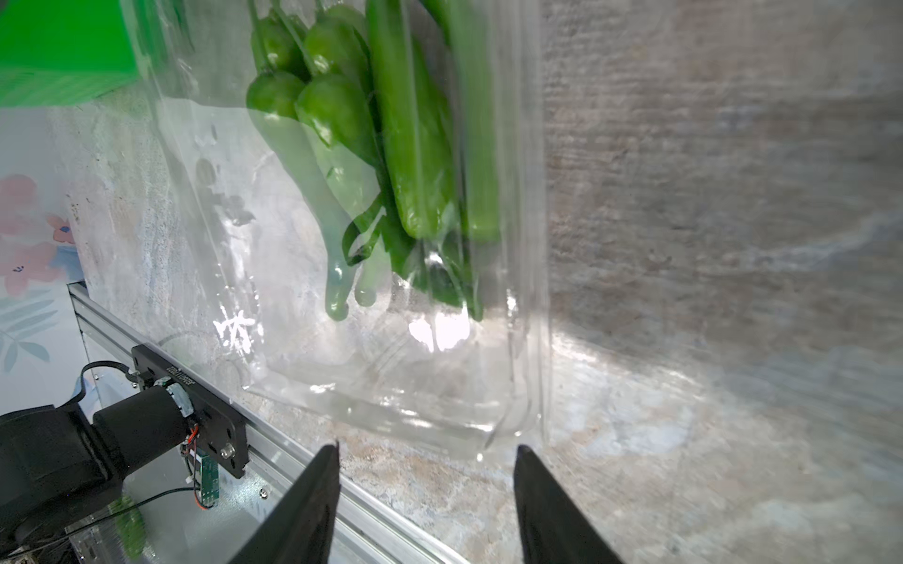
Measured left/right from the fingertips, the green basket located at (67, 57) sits 19.6 cm to the left.
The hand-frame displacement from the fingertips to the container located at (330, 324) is 6.7 cm to the left, 2.6 cm down and 10.8 cm forward.
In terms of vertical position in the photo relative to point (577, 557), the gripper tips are further up.
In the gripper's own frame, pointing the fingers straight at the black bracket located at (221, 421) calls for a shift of 19.9 cm to the left and 15.4 cm down.
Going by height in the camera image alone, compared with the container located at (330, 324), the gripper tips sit lower.
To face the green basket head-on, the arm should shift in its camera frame up.
